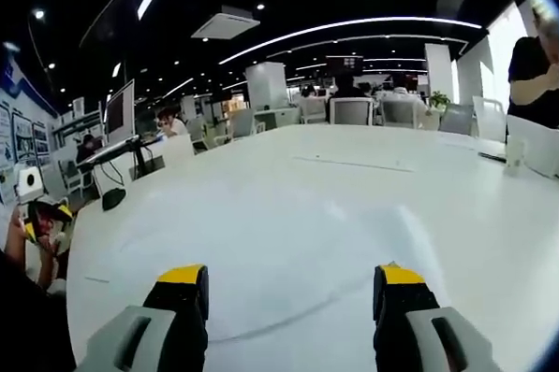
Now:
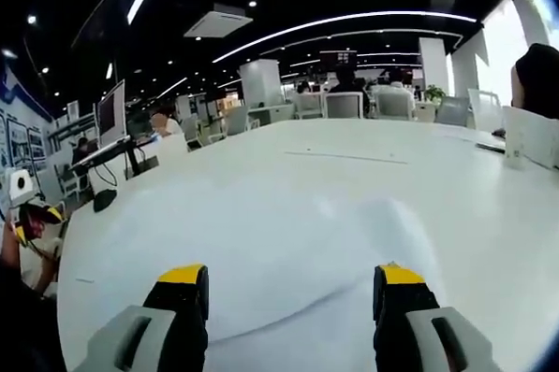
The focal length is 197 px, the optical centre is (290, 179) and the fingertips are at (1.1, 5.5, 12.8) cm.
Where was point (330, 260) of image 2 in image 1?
[337, 263]
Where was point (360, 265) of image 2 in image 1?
[366, 269]
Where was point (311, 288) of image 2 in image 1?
[315, 291]
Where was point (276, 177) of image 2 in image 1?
[286, 182]
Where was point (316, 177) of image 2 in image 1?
[325, 183]
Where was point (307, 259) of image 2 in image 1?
[316, 262]
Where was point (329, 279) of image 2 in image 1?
[334, 282]
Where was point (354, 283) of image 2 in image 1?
[359, 286]
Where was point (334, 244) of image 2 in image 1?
[342, 248]
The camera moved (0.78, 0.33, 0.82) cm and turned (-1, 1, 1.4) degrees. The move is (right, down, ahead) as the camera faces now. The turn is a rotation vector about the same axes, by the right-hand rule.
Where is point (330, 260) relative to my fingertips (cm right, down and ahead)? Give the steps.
In image 1: (337, 263)
Lens distortion: small
Corrected for the turn = (337, 263) rotated by (1, -1, -1.4) degrees = (335, 258)
Shift in x = 335 - 330 = 5 px, too small to triangulate
Estimated depth ≈ 16.1 cm
Right of the camera ≈ 3.5 cm
Down from the camera ≈ 7.1 cm
Offset = (right, down, depth) - fingertips = (3.5, 7.1, 16.1) - (1.1, 5.5, 12.8) = (2.4, 1.6, 3.3) cm
Between the fingers? no
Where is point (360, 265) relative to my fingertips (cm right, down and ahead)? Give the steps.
In image 1: (366, 269)
Lens distortion: too large to triangulate
Estimated depth ≈ 14.8 cm
Right of the camera ≈ 6.0 cm
Down from the camera ≈ 7.3 cm
Offset = (right, down, depth) - fingertips = (6.0, 7.3, 14.8) - (1.1, 5.5, 12.8) = (4.9, 1.8, 2.0) cm
Between the fingers? no
